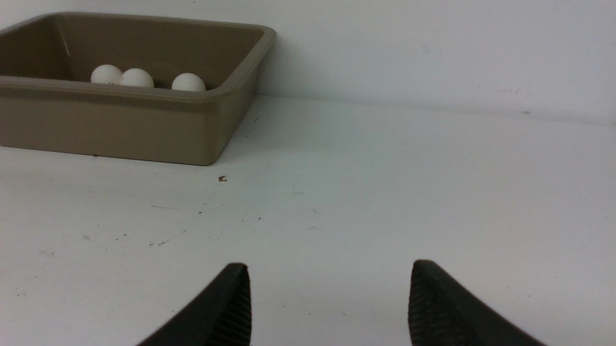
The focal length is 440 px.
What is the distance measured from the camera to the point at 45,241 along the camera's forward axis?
348mm

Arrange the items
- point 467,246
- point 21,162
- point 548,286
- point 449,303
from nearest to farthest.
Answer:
1. point 449,303
2. point 548,286
3. point 467,246
4. point 21,162

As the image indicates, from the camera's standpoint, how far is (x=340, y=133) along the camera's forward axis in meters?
0.511

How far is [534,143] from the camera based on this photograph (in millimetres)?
504

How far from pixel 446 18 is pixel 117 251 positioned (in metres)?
0.429

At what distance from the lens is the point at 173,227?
0.369 m

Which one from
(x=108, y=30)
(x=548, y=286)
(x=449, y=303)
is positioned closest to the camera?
(x=449, y=303)

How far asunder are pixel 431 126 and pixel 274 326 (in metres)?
0.337

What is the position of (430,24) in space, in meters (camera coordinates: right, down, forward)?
(0.135, -0.186, 0.520)

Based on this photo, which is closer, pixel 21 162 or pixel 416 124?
pixel 21 162

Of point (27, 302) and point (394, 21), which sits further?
point (394, 21)

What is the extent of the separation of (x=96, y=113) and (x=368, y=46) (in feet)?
1.053

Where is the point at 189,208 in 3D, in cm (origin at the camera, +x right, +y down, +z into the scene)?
(-11.4, 2.5, 38.9)

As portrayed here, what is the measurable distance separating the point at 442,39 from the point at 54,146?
1.472 ft

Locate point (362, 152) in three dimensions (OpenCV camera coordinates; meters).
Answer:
(0.050, -0.032, 0.479)

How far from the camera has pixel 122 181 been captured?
1.378ft

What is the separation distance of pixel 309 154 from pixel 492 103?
26.2 centimetres

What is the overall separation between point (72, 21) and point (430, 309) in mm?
612

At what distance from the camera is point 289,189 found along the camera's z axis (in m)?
0.418

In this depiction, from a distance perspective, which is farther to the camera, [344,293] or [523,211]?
[523,211]

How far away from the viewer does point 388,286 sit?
32.1 cm

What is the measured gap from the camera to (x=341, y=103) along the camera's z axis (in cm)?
58.1

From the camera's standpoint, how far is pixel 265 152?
0.473m
